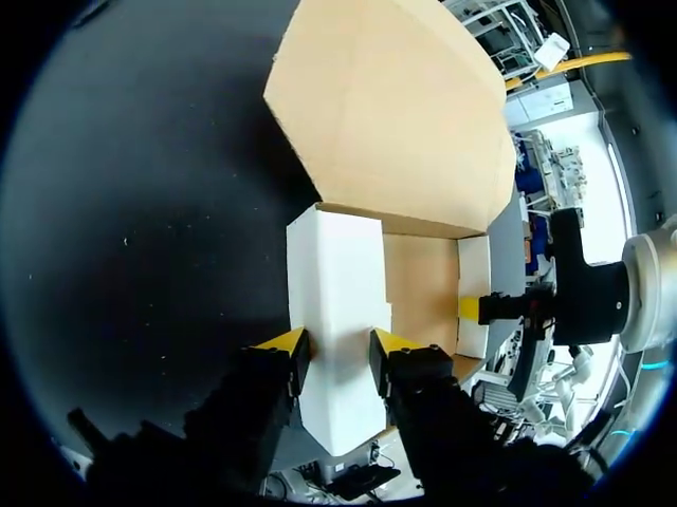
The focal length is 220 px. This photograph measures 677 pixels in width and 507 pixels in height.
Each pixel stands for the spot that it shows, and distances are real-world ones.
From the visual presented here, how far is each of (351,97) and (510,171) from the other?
211 millimetres

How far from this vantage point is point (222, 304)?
0.344 ft

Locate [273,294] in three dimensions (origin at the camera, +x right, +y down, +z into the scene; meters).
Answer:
(-0.038, 0.026, 0.120)

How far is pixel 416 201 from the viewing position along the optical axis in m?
0.13

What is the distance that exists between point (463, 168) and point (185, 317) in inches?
8.02

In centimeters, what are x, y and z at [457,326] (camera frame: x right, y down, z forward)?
(13.2, 8.9, 21.6)

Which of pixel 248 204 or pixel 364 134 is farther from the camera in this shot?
pixel 248 204

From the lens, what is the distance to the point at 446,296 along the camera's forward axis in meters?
0.20

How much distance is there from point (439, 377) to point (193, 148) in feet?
0.54

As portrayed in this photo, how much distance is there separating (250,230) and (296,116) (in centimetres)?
6.8

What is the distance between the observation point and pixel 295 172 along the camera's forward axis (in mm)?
134

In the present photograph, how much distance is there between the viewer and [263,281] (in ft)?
0.39

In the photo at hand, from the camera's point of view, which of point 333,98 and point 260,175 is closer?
point 333,98

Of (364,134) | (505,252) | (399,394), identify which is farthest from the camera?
(505,252)

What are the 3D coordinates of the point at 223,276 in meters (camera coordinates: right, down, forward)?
(-0.062, 0.015, 0.107)

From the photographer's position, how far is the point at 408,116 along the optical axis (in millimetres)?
102

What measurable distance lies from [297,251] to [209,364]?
0.08m

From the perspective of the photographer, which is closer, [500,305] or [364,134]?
[364,134]

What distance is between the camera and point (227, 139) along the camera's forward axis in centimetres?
11.1

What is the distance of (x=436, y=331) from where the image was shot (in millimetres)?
193

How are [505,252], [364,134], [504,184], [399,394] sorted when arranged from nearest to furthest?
[399,394] < [364,134] < [504,184] < [505,252]

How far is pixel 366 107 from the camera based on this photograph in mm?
87

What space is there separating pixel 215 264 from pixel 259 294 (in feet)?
0.10
